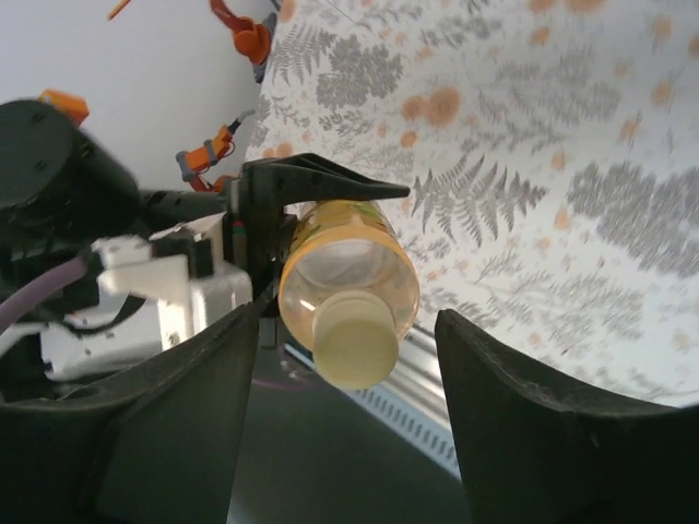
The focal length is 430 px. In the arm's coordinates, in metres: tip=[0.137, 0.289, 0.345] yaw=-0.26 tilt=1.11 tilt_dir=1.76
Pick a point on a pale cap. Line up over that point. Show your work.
Pale cap: at (352, 341)
Where the gripper would land: (346, 315)
Gap right in the image ≈ 0.004 m
Gap up in the image ≈ -0.008 m
Image right, in the arm's axes = (cos(yaw), sin(yaw)) = (cos(-0.26), sin(-0.26)) = (0.966, -0.257)
Image up, in the arm's axes = (-sin(yaw), cos(yaw)) = (0.257, 0.966)
Move = gap right * image right + gap up * image up = 0.004 * (0.966, -0.257) + (-0.008) * (0.257, 0.966) = (0.002, -0.009) m
New position = tip + move = (0.137, 0.289) + (0.002, -0.009) = (0.139, 0.280) m
Distance to move = sqrt(0.002^2 + (-0.009)^2) = 0.009 m
Already lined up (within 0.02 m)? 0.009 < 0.02, so yes
